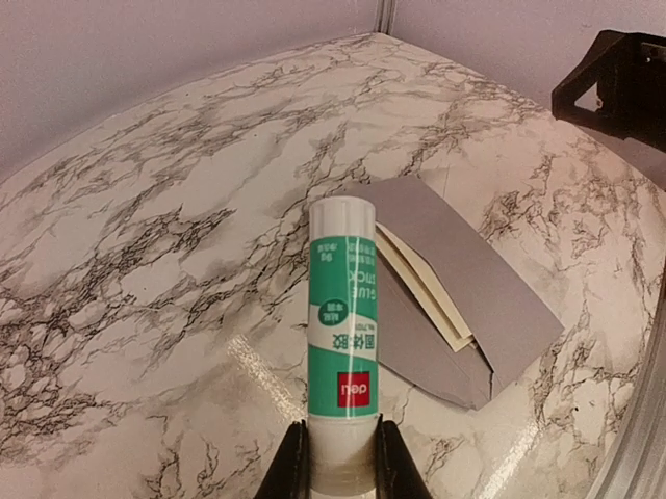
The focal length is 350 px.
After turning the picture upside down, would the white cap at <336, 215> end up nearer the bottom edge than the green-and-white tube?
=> Yes
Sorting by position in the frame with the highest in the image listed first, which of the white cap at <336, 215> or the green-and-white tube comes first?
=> The white cap
